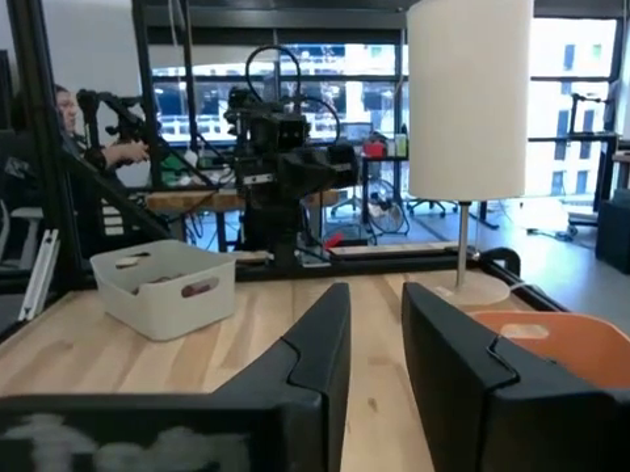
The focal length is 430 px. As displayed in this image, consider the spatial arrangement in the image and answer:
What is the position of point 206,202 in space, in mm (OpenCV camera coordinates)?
(-435, -136, 1764)

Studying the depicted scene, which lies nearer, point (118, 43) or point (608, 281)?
point (608, 281)

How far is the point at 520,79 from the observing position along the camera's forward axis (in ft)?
1.622

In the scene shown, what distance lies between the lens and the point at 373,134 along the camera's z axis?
4.219 meters

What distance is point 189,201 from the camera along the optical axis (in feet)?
5.789

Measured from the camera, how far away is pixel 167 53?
369.8 cm

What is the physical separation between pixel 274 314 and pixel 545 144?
4.585 metres

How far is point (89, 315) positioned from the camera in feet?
2.118

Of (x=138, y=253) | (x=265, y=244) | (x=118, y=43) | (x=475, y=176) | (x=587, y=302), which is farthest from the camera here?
(x=118, y=43)

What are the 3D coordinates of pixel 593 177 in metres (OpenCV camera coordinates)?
(2.876, -0.603, 4.187)

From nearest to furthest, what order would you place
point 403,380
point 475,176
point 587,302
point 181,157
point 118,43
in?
point 403,380, point 475,176, point 181,157, point 587,302, point 118,43

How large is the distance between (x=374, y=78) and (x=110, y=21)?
8.040 ft

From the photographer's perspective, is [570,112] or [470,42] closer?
[470,42]

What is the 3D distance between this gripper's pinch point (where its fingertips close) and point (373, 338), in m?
0.451

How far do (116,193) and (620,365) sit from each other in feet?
2.385

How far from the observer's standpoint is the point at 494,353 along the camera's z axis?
0.226ft

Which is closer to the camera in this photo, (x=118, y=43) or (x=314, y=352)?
(x=314, y=352)

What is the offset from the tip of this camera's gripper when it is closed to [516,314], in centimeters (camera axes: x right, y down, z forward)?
(18.4, 6.0, 30.7)

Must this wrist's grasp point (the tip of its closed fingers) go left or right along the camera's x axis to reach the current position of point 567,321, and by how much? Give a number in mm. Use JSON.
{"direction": "right", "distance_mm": 231}

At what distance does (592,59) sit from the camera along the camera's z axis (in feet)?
13.528

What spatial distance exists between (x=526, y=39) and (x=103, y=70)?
3927mm

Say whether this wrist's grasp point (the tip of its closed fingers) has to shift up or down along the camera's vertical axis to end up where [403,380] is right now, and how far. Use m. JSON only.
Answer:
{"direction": "down", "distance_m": 0.136}

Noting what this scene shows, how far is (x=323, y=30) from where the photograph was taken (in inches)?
169.46

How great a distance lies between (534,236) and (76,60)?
14.609ft

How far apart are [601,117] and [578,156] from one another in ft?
1.440

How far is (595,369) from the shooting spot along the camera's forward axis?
387 millimetres

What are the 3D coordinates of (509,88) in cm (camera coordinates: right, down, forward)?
(23.2, -17.6, 49.1)
